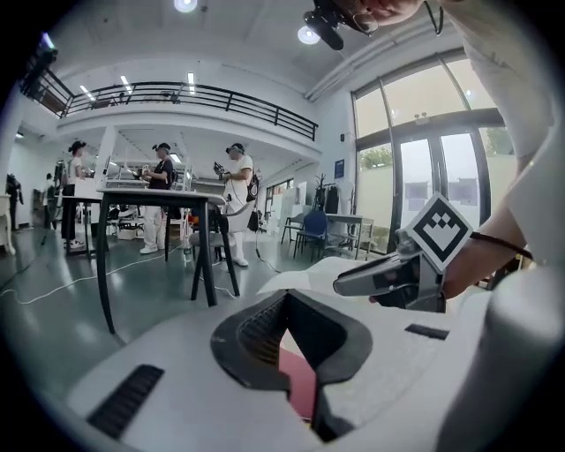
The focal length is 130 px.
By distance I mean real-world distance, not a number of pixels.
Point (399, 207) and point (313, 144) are 8.8 ft apart.
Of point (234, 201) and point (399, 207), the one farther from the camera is point (399, 207).
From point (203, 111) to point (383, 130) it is 12.7 ft.
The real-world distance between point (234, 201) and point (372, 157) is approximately 10.3 ft.
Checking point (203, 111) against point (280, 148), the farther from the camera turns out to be point (280, 148).
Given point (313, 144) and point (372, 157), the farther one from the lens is point (313, 144).
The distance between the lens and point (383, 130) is 7.0 ft.
